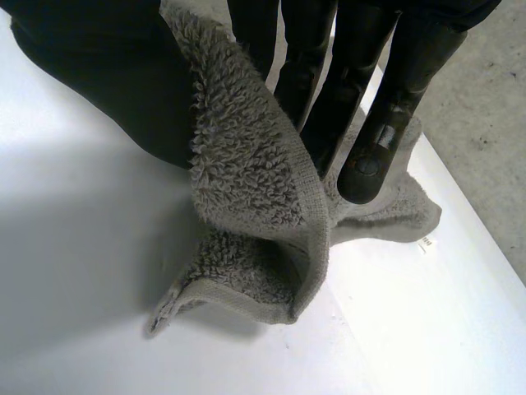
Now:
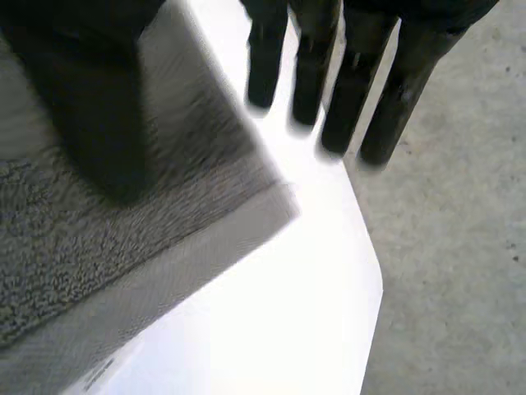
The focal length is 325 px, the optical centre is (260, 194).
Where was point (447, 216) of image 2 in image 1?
out of view
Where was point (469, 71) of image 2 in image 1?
out of view
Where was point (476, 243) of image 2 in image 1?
out of view
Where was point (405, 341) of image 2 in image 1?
out of view
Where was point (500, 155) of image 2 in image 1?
out of view
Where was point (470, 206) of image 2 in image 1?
out of view
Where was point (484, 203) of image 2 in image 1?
out of view
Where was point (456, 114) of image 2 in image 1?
out of view
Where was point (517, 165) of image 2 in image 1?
out of view
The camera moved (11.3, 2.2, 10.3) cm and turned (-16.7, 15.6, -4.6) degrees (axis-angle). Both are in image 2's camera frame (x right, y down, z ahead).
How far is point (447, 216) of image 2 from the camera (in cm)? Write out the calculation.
In image 1: out of view, so can't triangulate
Depth ≈ 54.9 cm
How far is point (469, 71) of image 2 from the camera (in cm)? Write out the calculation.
In image 1: out of view, so can't triangulate
Depth ≈ 47.4 cm
